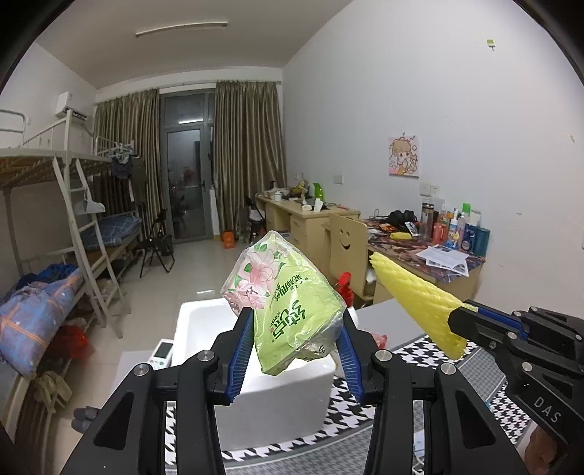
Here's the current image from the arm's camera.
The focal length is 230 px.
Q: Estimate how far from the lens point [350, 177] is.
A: 204.1 cm
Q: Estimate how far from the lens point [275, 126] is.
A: 334.1 cm
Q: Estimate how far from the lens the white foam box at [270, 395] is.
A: 18.6 cm
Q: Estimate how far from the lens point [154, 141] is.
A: 270.3 cm
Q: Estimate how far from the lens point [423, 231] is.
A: 116.1 cm
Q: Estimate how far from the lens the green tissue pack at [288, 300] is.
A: 10.6 cm
